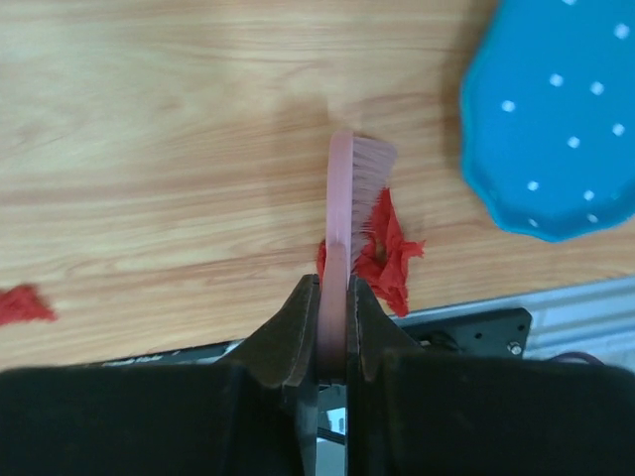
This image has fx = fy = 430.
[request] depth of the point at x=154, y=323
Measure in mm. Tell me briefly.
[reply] Roughly 293 mm from the viewpoint.
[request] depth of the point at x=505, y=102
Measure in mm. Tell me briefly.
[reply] Roughly 252 mm from the viewpoint.
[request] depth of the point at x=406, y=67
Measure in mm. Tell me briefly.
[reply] Roughly 242 mm from the viewpoint.
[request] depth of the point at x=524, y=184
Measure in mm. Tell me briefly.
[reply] Roughly 284 mm from the viewpoint.
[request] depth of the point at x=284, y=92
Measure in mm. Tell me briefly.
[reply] Roughly 236 mm from the viewpoint.
